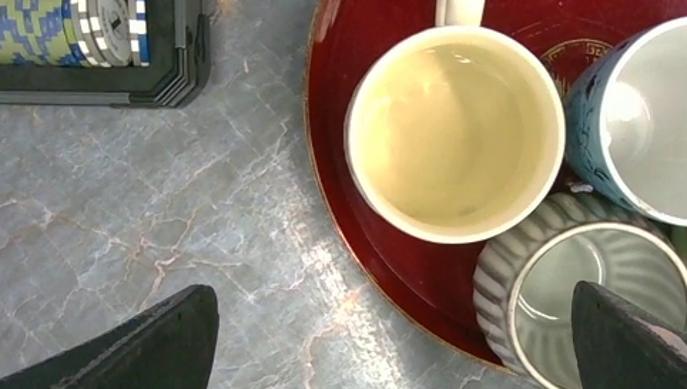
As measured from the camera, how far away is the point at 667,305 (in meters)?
0.272

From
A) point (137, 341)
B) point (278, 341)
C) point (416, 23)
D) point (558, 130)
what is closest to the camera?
point (137, 341)

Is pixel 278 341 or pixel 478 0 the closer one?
pixel 478 0

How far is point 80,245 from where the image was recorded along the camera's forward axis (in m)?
0.357

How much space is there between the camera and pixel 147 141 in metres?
0.350

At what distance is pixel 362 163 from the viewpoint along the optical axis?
25.8cm

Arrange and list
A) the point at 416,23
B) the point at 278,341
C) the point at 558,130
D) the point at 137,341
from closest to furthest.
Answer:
the point at 137,341 → the point at 558,130 → the point at 416,23 → the point at 278,341

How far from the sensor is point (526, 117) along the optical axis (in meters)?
0.285

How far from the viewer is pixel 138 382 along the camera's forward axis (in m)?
0.106

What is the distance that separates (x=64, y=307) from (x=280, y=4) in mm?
208

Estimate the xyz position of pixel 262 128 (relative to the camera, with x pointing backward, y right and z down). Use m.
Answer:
(-0.346, -0.043, -0.036)

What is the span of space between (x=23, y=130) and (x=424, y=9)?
22.8cm

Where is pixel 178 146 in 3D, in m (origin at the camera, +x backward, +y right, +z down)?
(-0.349, -0.089, -0.026)

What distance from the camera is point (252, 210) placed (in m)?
0.350

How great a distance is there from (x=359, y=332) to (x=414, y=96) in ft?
0.450

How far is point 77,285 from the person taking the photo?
359 mm

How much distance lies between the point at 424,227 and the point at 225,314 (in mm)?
146

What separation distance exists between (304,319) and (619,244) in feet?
0.579

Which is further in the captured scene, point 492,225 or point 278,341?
point 278,341

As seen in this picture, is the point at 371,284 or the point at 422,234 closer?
the point at 422,234

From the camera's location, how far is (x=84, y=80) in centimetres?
29.6

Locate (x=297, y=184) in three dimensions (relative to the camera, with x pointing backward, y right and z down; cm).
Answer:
(-34.7, -2.5, -0.5)

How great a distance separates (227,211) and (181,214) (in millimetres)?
25
